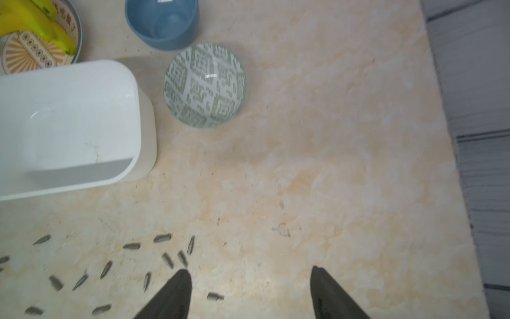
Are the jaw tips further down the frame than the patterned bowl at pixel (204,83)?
yes
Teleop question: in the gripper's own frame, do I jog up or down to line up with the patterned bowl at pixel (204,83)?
up
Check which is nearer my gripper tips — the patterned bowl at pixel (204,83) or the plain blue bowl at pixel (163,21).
the patterned bowl
